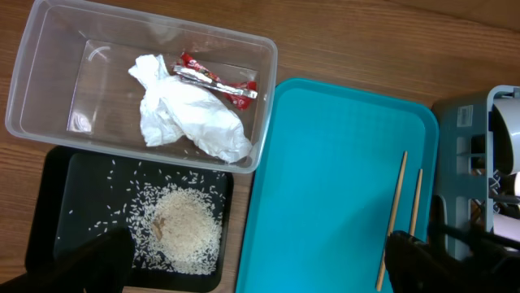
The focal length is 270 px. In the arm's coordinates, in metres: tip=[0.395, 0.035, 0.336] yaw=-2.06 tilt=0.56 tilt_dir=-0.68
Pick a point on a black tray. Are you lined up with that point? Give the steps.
Black tray: at (76, 190)
Spot straight below the gripper: (235, 186)
Error right in the image ≈ -0.246 m
Error up in the image ≈ -0.008 m
Image right, in the arm's axes = (cos(yaw), sin(yaw)) = (cos(-2.06), sin(-2.06)) = (-0.470, -0.883)
Image up, in the arm's axes = (-sin(yaw), cos(yaw)) = (0.883, -0.470)
Move = error right · image right + error up · image up = -0.246 · (-0.470, -0.883) + (-0.008) · (0.883, -0.470) = (0.109, 0.221) m
Goal = tip + move = (0.395, 0.035) + (0.109, 0.221) = (0.504, 0.256) m
Distance to move = √(0.109² + 0.221²) = 0.246 m
Lined up (within 0.02 m)? 0.246 ≥ 0.02, so no
